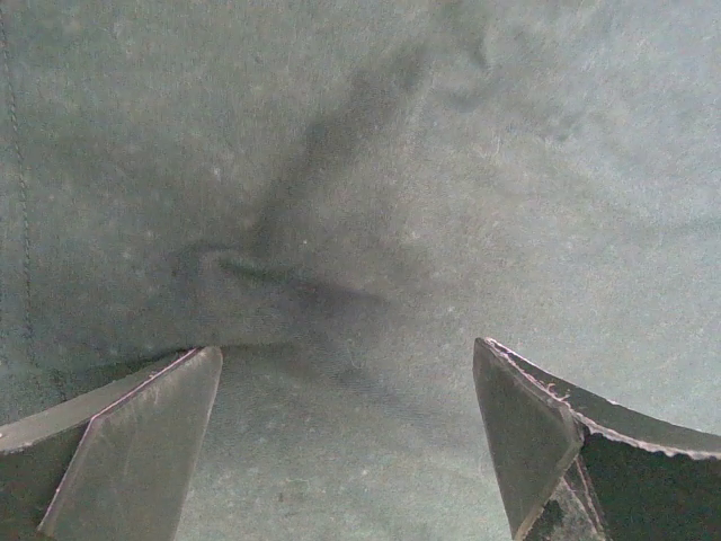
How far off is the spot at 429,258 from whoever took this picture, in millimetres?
171 millimetres.
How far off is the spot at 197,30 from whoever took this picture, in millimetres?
119 millimetres.
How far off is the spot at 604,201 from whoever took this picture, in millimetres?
196 millimetres.
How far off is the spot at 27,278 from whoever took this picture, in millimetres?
122 millimetres.
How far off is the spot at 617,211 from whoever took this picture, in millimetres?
202 millimetres.
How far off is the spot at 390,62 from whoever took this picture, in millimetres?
141 millimetres.
